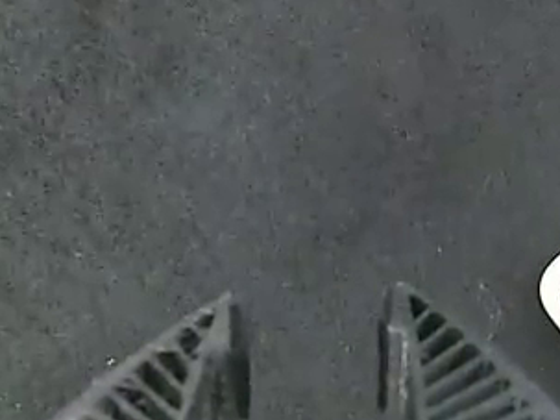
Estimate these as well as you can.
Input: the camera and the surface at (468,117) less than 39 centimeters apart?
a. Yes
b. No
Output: a
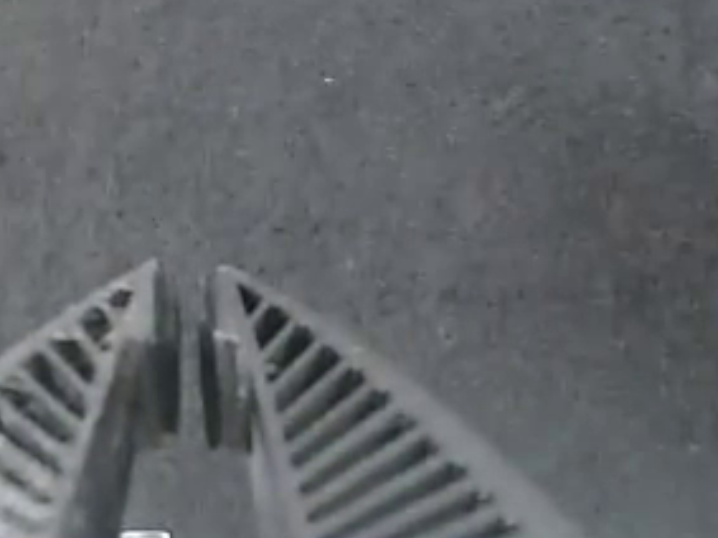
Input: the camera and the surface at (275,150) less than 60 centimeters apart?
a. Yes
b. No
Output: a
